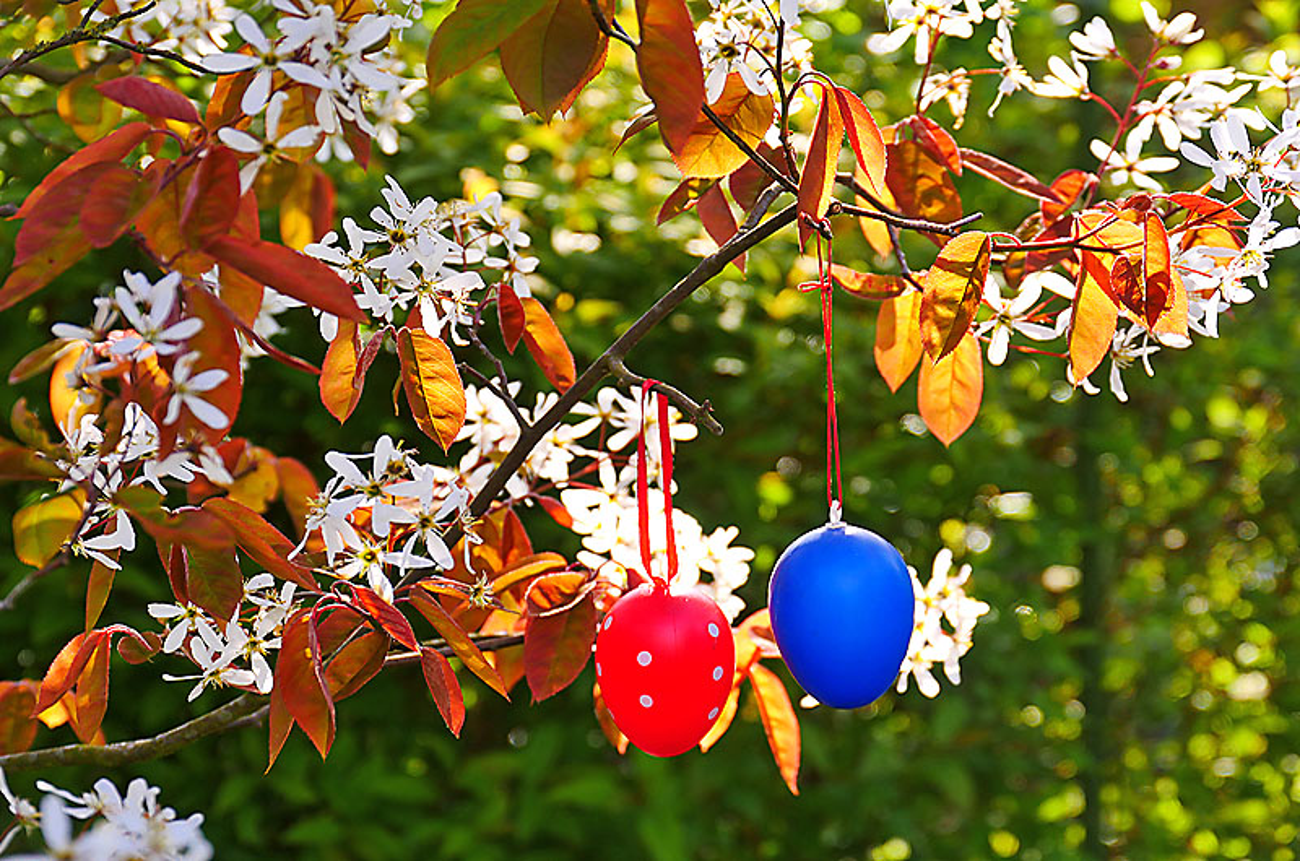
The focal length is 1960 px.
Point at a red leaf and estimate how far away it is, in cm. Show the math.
Position in the image: (819, 164)
Edge pixels: (801, 246), (832, 98)
Apparent span = sqrt((832 - 801)**2 + (246 - 98)**2) = 151 px
True span ~ 4.5 cm
Depth = focal length * true span / apparent span = 1960 * 4.5 / 151 = 58.4 cm
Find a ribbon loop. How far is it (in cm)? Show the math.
Position in the image: (663, 486)
Edge pixels: (652, 380), (660, 587)
Apparent span = sqrt((660 - 652)**2 + (587 - 380)**2) = 207 px
True span ~ 6.7 cm
Depth = focal length * true span / apparent span = 1960 * 6.7 / 207 = 63.4 cm
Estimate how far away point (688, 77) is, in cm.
56.1
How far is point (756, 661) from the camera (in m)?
0.724
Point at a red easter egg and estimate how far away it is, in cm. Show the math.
Position in the image: (665, 666)
Edge pixels: (662, 585), (668, 756)
Apparent span = sqrt((668 - 662)**2 + (756 - 585)**2) = 171 px
True span ~ 5.5 cm
Depth = focal length * true span / apparent span = 1960 * 5.5 / 171 = 63.0 cm
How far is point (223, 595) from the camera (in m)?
0.597
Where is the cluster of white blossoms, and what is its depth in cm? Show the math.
Position in the image: (428, 260)
Edge pixels: (306, 252), (535, 257)
Apparent span = sqrt((535 - 306)**2 + (257 - 252)**2) = 229 px
True span ~ 7.4 cm
Depth = focal length * true span / apparent span = 1960 * 7.4 / 229 = 63.3 cm
